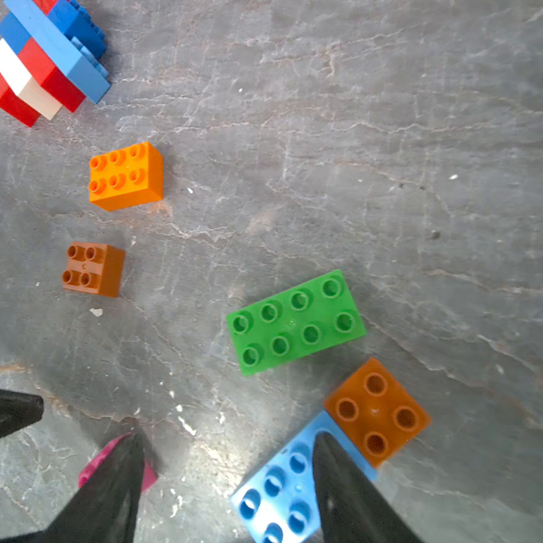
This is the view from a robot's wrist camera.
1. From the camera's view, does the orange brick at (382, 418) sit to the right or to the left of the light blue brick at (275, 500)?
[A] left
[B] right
B
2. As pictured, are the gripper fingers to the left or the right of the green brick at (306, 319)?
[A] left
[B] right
A
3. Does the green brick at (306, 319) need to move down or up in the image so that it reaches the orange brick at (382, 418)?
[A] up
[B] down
B
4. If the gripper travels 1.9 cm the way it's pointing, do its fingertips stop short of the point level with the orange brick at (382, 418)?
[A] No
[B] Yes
B
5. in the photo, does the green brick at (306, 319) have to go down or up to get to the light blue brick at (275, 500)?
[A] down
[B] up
A
